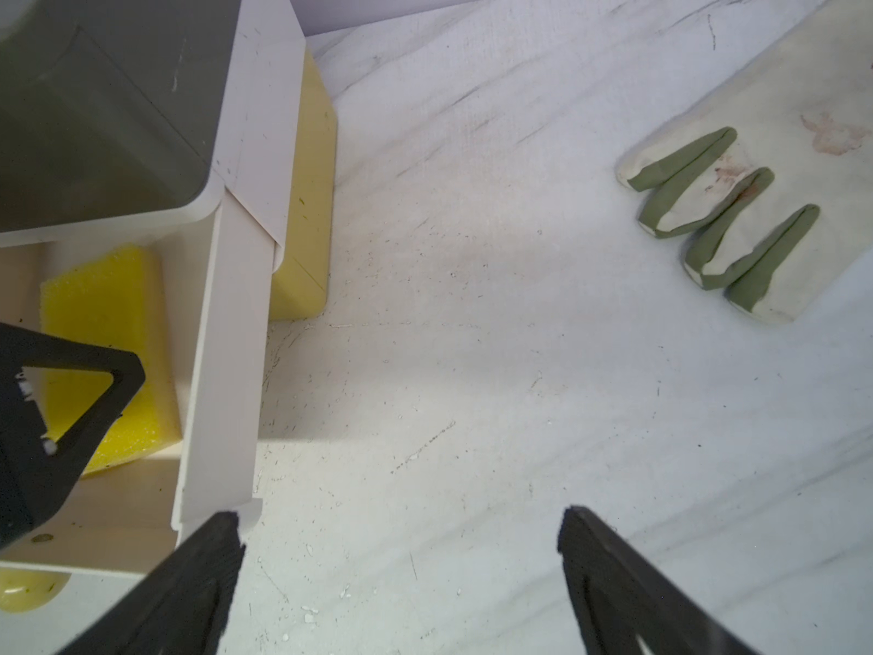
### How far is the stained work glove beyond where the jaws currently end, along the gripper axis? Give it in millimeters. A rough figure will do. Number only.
211

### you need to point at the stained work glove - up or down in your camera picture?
up

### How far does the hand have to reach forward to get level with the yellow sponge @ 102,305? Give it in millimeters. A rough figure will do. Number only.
132

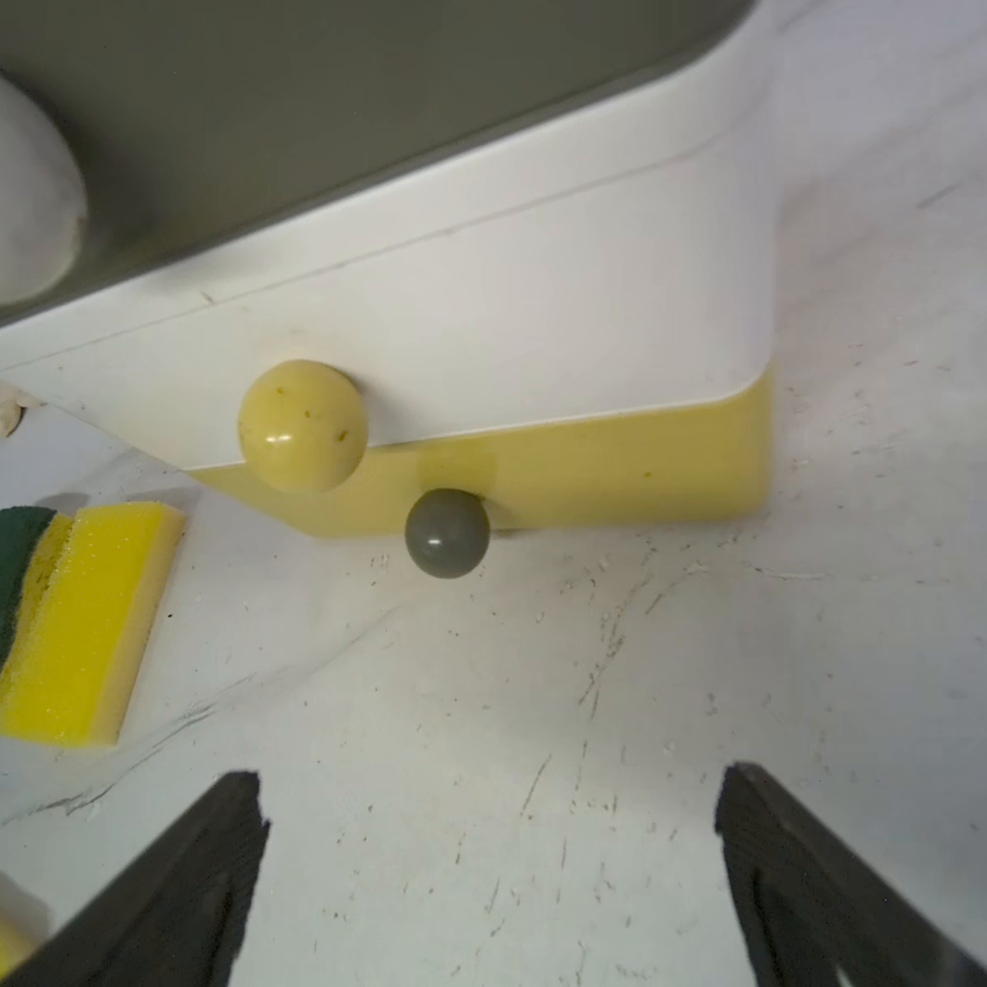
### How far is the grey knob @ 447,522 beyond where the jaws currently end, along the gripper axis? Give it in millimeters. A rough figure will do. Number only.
91

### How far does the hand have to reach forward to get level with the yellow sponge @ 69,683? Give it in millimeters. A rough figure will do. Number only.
137

